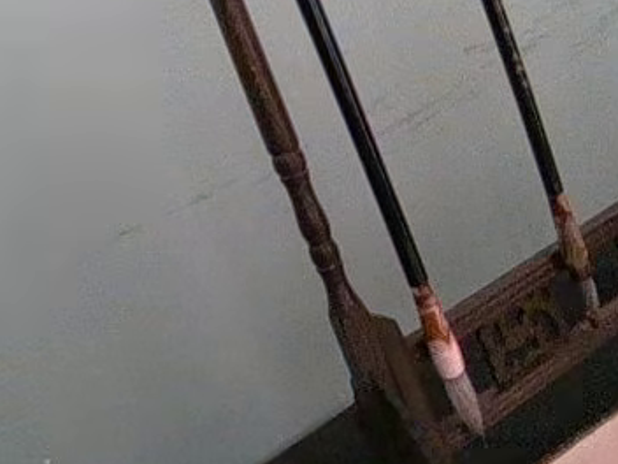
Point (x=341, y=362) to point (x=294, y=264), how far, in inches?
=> around 2.9 inches
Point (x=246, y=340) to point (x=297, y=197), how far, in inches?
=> around 7.2 inches
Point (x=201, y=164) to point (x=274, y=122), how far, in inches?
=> around 5.7 inches
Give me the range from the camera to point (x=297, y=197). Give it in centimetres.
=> around 27.6 centimetres
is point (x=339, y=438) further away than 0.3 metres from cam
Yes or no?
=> yes
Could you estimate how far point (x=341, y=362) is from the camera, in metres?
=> around 0.459 metres
